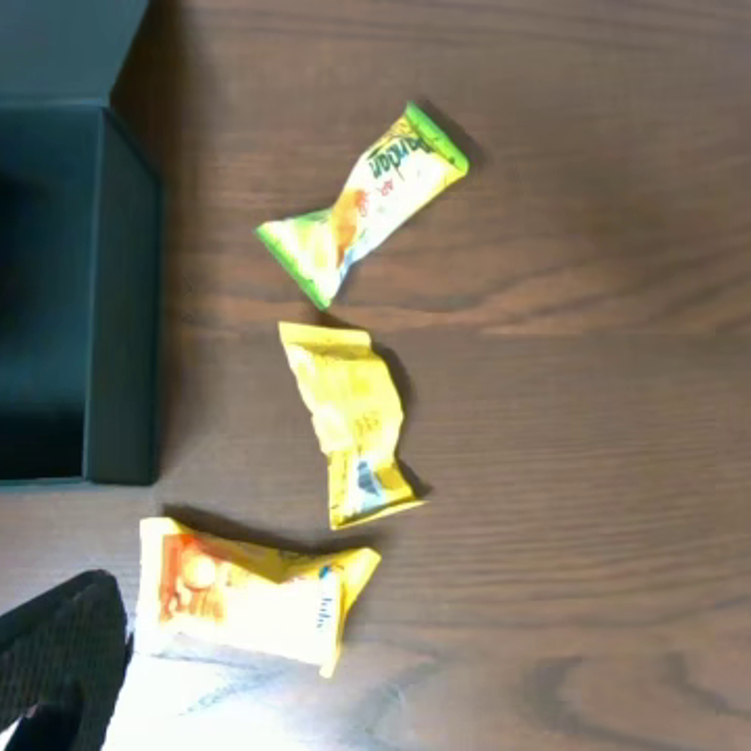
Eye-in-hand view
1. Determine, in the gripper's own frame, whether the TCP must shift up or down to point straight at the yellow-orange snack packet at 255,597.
down
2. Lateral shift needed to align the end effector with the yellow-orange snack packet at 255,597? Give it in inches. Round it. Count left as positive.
4
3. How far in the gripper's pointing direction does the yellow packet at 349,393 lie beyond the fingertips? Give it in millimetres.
244
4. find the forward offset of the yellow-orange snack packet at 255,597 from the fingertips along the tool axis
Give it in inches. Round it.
7
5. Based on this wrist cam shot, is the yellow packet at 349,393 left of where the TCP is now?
yes
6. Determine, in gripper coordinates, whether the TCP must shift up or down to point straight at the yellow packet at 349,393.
down
